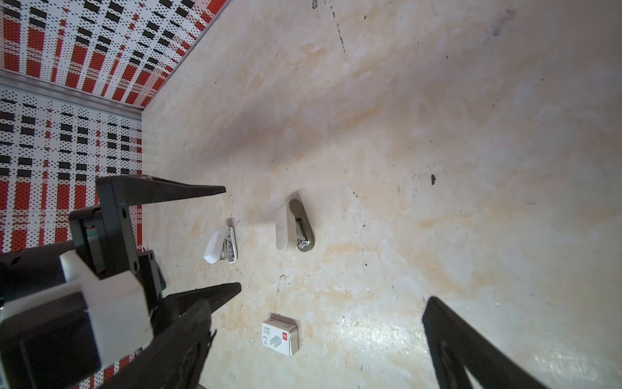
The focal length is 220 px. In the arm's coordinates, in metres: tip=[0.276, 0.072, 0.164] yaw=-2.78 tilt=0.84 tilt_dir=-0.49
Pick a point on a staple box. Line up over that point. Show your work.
Staple box: at (280, 338)
Spot straight below the gripper: (405, 259)
Error right in the picture ~ -0.164 m
Error up in the picture ~ -0.110 m
Picture right, in the arm's axes = (cos(yaw), sin(yaw)) = (cos(-2.78), sin(-2.78)) = (-0.935, -0.354)
Picture up, in the arm's axes = (-sin(yaw), cos(yaw)) = (0.354, -0.935)
Move = error right * picture right + error up * picture up = -0.164 * (-0.935, -0.354) + (-0.110) * (0.354, -0.935) = (0.114, 0.161) m
Goal = tip + move = (0.276, 0.072) + (0.114, 0.161) = (0.390, 0.233) m
Distance to move = sqrt(0.114**2 + 0.161**2) = 0.197 m
Lined up to begin with (within 0.02 m)? 0.197 >= 0.02, so no
